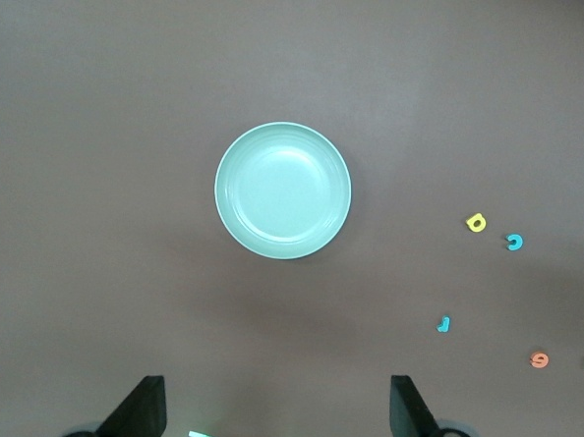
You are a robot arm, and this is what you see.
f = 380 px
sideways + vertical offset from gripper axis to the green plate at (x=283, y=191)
Aligning the claw with the green plate at (x=283, y=191) in the gripper's own frame takes 1.9 centimetres to the left and 9.8 centimetres up.
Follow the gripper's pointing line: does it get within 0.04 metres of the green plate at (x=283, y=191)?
No.
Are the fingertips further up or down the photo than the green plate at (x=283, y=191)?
The fingertips are further down in the photo.
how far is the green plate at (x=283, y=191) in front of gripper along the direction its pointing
The approach depth from the fingertips to the green plate at (x=283, y=191) is about 41.5 centimetres.
